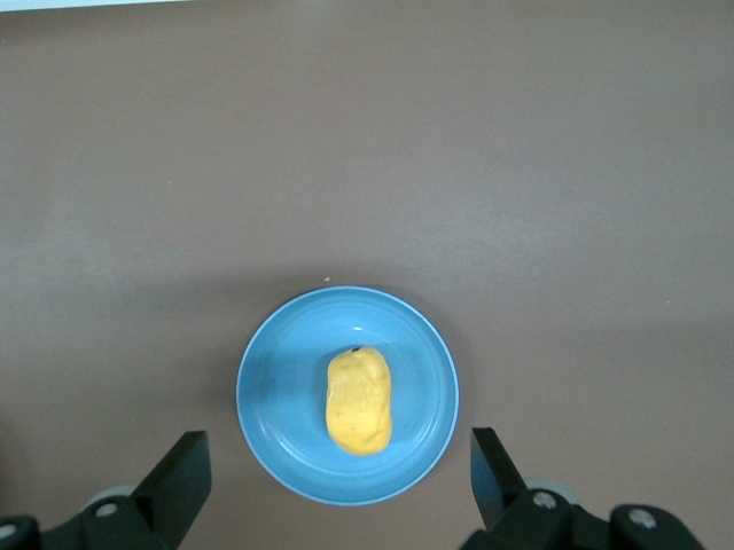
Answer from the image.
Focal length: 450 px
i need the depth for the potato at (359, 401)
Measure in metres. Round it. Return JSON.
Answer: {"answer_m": 0.37}
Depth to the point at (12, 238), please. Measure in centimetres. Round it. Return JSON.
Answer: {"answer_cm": 42}
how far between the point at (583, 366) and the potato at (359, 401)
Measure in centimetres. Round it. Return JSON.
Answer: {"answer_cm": 21}
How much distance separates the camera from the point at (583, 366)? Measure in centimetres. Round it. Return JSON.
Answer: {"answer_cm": 41}
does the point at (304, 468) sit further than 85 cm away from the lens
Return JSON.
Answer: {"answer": false}
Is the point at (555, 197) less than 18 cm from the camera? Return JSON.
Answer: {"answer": false}
